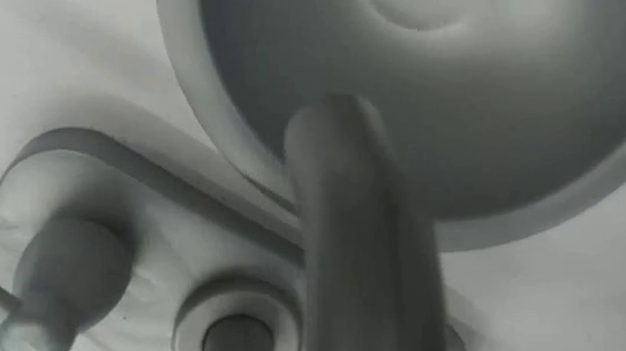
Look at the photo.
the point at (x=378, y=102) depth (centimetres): 26.9
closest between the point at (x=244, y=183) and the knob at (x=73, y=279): knob at (x=73, y=279)
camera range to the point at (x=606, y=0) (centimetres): 25.6
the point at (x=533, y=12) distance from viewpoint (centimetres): 26.3
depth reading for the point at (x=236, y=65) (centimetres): 25.4
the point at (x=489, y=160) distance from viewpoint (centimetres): 26.6
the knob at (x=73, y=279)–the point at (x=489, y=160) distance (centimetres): 12.8
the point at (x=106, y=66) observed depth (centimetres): 26.1
